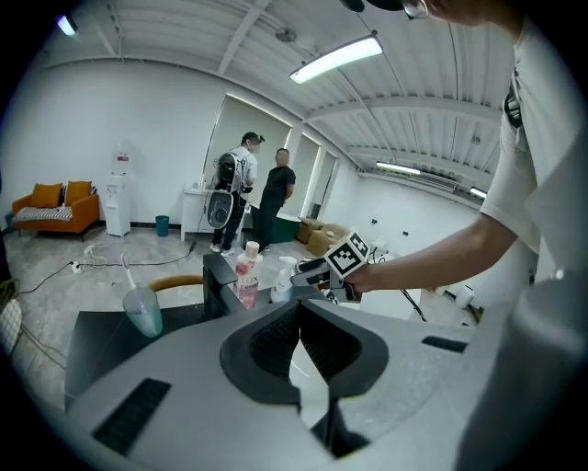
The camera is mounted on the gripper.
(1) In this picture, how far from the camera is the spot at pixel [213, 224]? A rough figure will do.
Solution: 154 cm.
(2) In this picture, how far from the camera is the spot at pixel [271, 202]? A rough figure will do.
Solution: 189 cm.
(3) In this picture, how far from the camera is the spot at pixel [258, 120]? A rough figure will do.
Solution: 221 cm.
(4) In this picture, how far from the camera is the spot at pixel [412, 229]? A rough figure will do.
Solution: 346 cm.
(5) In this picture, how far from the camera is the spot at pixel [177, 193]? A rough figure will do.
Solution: 183 cm.
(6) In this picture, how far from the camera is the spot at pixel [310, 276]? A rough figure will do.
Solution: 33 cm.
